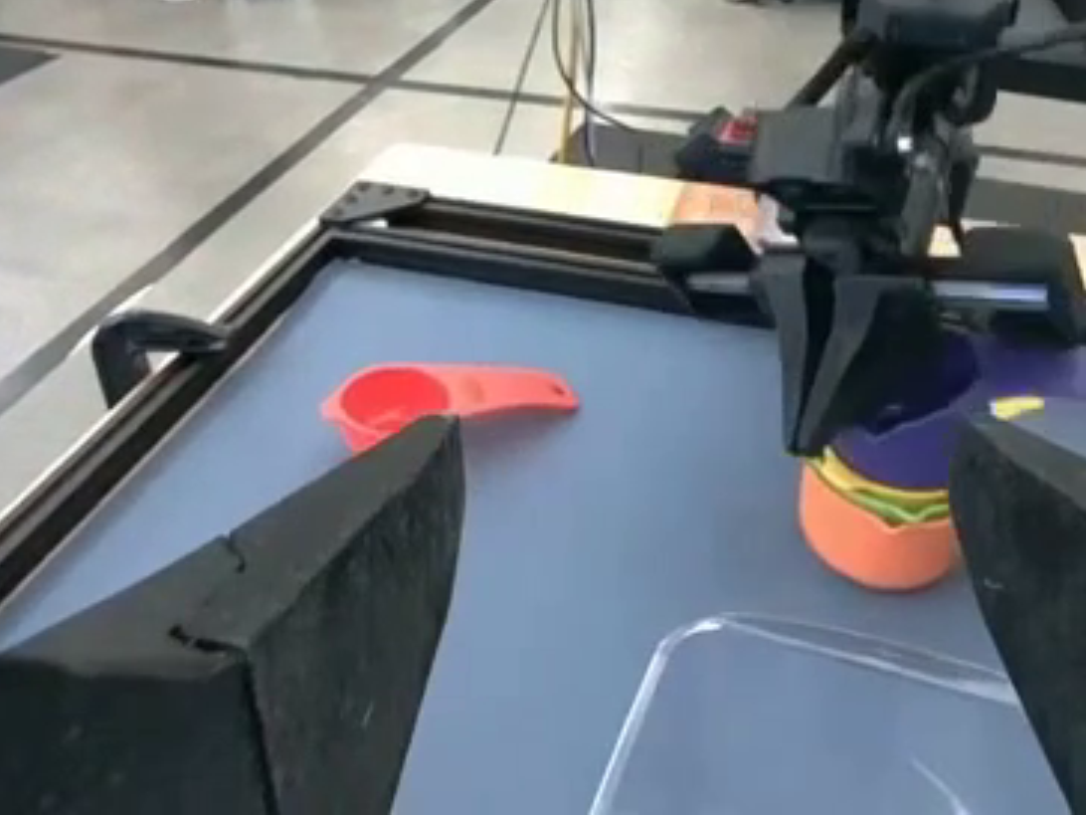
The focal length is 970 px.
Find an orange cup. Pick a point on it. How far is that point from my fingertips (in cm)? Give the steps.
Where the fingertips would meet: at (713, 457), depth ≈ 11.0 cm
Orange cup: at (896, 559), depth ≈ 42.9 cm
Forward = object depth - fingertip depth = 42.9 - 11.0 = 31.9 cm
Right of the fingertips ≈ 11.1 cm
Down from the fingertips ≈ 10.2 cm
Straight-line distance = √(forward² + right² + down²) = √(31.9² + 11.1² + 10.2²) = 35.3 cm
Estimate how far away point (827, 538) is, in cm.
44.2
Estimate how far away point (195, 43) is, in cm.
337.7
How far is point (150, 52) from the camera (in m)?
3.31
